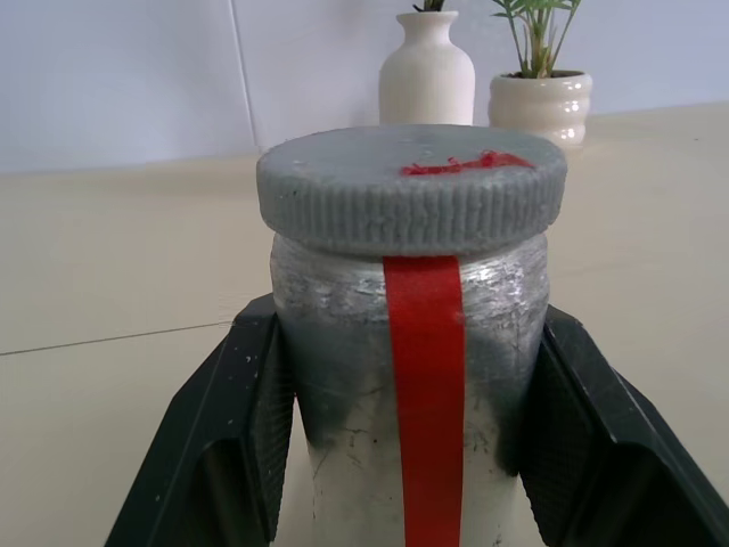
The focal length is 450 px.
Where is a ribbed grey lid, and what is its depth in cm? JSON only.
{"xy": [335, 193], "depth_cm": 5.7}
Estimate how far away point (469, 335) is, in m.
0.061
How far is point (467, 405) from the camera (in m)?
0.064
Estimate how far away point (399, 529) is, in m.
0.073
